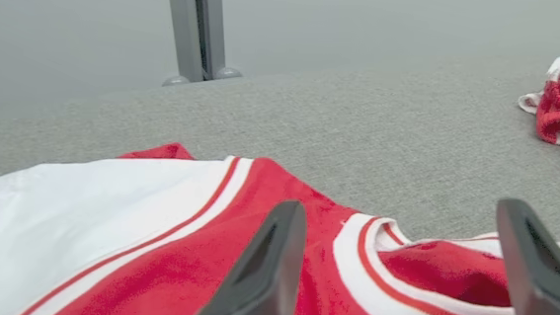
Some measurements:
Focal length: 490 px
distance from camera to point (281, 151): 29.8 cm
sensor-to-point (283, 243) distance: 9.4 cm
viewer distance to point (321, 149): 30.2 cm
true distance point (281, 151) to point (321, 149): 2.4 cm
camera range to point (518, 221): 8.9 cm
closer to viewer point (122, 5) vs point (293, 232): Point (293, 232)
viewer distance to point (534, 261): 7.9 cm
